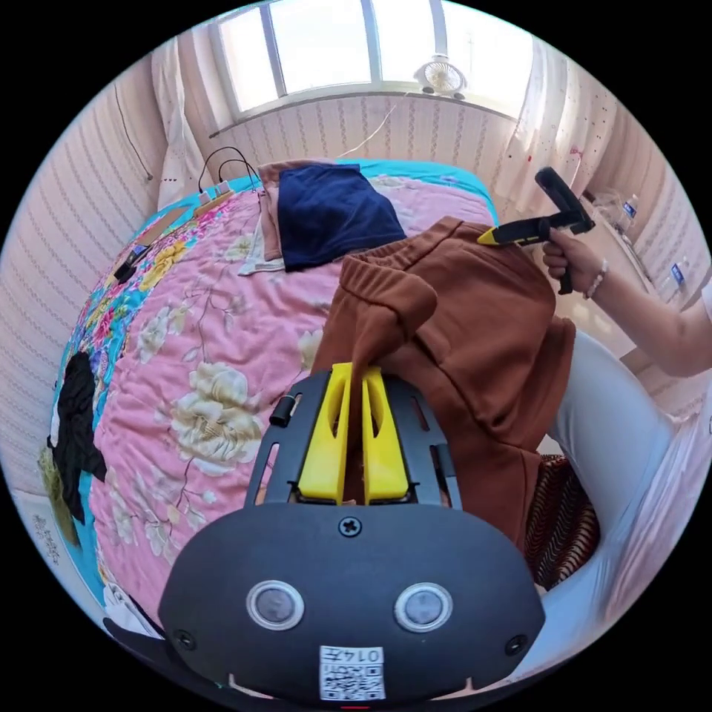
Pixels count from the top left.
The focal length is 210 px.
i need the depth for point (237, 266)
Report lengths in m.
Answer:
About 0.377 m from the camera.
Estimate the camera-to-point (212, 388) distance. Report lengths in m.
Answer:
0.281 m or so.
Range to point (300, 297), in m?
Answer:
Close to 0.326 m.
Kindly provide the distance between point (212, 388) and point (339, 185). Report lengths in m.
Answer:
~0.505 m
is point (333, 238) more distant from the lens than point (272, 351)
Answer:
yes
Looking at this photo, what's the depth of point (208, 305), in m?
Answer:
Estimated at 0.339 m.
